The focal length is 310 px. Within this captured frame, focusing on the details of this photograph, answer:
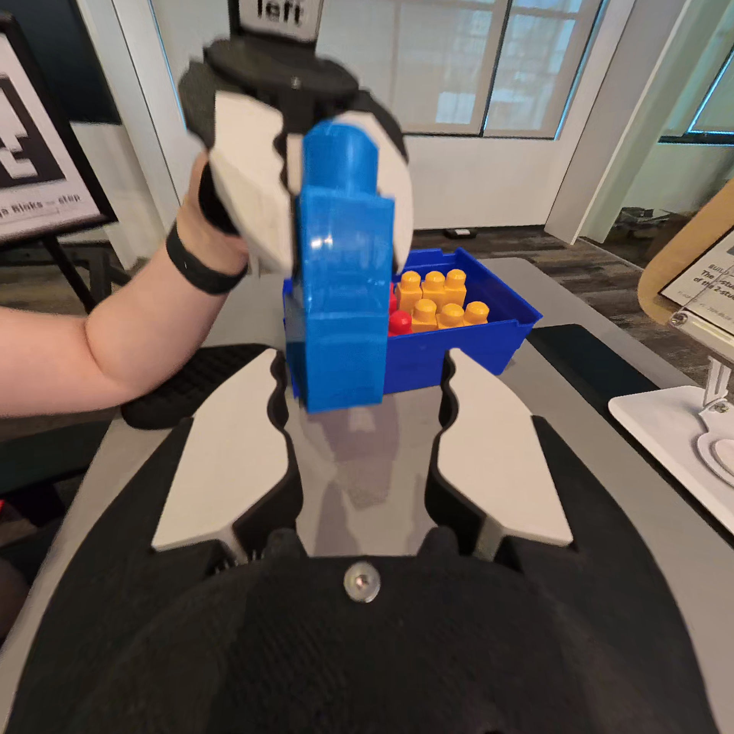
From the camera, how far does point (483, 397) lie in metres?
0.098

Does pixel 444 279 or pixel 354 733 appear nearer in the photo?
pixel 354 733

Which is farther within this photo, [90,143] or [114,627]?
[90,143]

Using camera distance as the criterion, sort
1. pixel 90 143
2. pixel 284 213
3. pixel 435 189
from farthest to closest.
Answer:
1. pixel 435 189
2. pixel 90 143
3. pixel 284 213

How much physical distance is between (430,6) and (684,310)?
2.900m

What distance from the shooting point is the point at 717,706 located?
20.1 cm

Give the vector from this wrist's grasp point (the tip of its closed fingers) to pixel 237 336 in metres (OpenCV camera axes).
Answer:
(-0.199, -0.041, 0.333)

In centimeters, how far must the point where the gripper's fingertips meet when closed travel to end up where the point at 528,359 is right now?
39.4

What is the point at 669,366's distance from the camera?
0.456 m

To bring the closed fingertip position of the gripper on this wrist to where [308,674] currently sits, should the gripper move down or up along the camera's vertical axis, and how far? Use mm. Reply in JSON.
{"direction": "down", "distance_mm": 47}

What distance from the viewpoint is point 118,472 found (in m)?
0.309

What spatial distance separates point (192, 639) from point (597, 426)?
44.3cm

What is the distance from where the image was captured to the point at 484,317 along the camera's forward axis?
0.373 metres

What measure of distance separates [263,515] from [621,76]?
3.692 metres

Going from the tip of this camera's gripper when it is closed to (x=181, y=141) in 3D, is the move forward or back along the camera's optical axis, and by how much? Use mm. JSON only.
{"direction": "forward", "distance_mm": 1985}

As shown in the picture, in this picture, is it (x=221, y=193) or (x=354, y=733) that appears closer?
(x=354, y=733)

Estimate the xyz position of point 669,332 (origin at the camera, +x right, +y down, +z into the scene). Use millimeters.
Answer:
(1804, -209, 1838)

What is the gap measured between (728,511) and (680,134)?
14.439ft

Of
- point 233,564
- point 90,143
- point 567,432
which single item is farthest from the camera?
point 90,143

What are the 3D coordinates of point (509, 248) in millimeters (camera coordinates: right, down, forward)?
(1283, -1072, 2782)

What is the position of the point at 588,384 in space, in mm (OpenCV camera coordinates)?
(302, 24, 421)

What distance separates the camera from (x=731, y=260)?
275 millimetres

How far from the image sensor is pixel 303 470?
316 mm

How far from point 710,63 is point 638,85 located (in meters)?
1.133

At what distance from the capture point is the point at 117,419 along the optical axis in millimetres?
360

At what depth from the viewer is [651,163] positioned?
116.28 inches

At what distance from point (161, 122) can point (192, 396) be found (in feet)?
8.626
